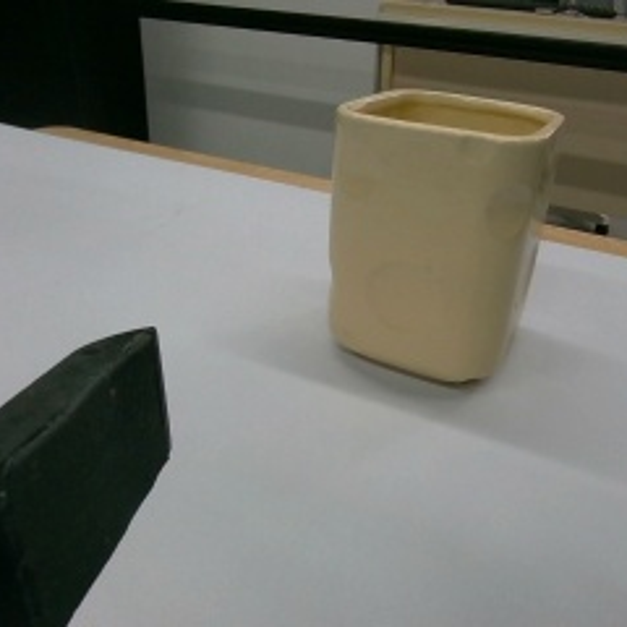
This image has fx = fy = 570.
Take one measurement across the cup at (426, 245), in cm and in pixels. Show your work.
Physical span ≈ 13.0 cm
Opposite edges: (404, 368), (453, 96)
Span in the image = √((453 − 404)² + (368 − 96)²) = 276 px
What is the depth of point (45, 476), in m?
0.061
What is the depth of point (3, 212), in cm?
38.8
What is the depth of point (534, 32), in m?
1.068
